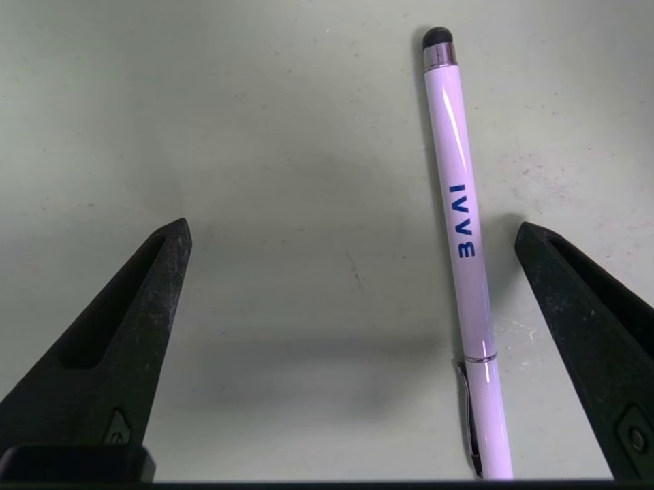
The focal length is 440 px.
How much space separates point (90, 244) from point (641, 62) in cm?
16.4

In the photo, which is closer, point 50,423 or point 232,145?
point 50,423

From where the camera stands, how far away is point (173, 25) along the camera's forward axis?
0.119m

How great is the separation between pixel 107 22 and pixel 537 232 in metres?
0.127

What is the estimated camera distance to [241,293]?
0.130 m

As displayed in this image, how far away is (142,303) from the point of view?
8.6 centimetres

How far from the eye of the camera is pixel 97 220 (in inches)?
5.00

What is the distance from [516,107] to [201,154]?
0.293ft

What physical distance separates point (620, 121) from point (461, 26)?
0.170ft

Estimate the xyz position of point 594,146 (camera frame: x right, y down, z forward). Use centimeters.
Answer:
(7.5, -2.8, 12.4)

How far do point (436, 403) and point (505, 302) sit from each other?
0.122ft

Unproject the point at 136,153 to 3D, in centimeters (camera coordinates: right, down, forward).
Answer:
(-5.4, -2.6, 12.4)

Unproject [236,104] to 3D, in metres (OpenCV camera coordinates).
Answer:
(-0.025, -0.039, 0.122)

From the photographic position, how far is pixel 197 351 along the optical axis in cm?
13.3

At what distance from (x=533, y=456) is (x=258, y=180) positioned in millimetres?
120

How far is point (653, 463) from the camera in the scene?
2.79 inches

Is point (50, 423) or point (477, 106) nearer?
point (50, 423)

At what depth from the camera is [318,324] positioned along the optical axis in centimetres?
13.1

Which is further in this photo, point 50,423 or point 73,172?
point 73,172

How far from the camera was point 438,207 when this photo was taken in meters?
0.127

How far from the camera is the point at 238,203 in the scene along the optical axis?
126 mm
